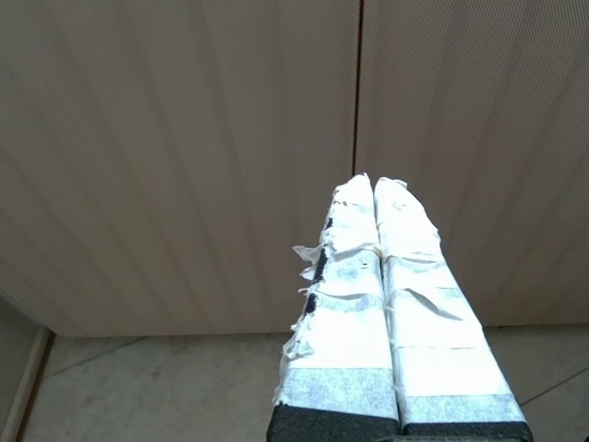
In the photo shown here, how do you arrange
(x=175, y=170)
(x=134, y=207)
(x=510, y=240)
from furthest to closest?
1. (x=510, y=240)
2. (x=134, y=207)
3. (x=175, y=170)

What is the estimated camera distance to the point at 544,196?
1.448ft

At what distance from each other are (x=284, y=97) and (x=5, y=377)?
1.960 ft

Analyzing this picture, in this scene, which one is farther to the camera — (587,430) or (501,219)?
(587,430)

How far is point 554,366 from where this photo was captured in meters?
0.710

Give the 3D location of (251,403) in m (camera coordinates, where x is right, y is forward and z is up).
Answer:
(-0.060, 0.716, -0.265)

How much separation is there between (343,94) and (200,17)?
10.7cm

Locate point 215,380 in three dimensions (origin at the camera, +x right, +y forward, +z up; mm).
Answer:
(-115, 739, -238)

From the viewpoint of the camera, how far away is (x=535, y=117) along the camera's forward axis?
360 mm

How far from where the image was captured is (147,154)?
40.3 cm

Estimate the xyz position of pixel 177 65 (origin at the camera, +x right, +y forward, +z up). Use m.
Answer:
(-0.075, 0.330, 0.102)

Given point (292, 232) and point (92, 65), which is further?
point (292, 232)

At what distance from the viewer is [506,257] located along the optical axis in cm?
53.6

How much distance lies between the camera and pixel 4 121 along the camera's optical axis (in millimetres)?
379

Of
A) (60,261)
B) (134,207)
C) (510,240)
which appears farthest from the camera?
(60,261)

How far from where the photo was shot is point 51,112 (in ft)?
1.212

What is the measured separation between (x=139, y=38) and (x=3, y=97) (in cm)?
11.9

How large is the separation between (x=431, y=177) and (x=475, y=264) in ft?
0.596

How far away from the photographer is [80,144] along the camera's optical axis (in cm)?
39.7

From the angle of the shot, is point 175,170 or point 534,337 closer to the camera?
point 175,170

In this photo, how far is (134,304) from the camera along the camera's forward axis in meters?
0.643

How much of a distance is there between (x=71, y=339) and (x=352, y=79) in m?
0.662

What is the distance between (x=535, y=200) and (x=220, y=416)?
0.517 m
